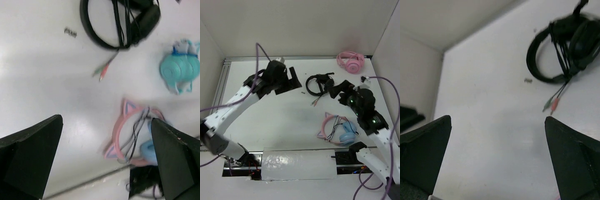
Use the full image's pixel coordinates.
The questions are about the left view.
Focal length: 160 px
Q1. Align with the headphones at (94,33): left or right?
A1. left

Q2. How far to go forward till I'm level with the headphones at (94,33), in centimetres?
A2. about 27.0 cm

